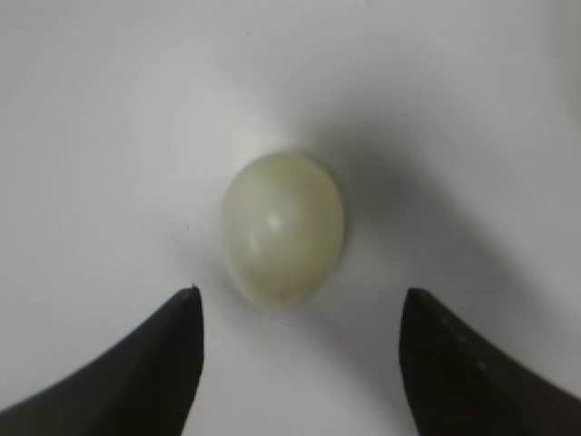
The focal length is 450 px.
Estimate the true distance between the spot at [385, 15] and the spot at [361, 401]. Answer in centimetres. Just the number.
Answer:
15.2
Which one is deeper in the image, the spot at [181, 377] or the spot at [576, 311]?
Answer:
spot at [576, 311]
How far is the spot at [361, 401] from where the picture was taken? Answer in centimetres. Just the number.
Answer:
18.6
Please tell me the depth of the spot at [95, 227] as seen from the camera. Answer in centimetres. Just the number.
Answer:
17.5
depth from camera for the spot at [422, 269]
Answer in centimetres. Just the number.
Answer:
17.8
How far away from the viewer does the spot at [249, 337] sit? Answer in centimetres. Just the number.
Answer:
18.3
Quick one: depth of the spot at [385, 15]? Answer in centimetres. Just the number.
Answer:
16.2
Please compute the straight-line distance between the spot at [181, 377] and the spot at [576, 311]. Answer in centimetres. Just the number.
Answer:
15.6
